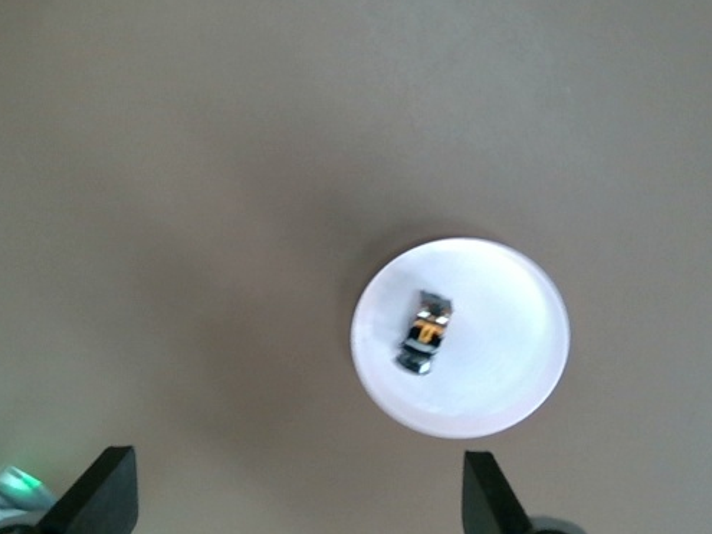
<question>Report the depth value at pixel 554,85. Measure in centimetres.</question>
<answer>44.6</answer>
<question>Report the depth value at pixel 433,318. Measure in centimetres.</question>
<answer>46.6</answer>
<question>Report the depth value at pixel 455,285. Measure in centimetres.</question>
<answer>49.1</answer>
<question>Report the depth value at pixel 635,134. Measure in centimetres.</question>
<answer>44.8</answer>
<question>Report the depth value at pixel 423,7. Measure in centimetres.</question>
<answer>44.2</answer>
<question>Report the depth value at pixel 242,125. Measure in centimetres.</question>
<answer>48.4</answer>
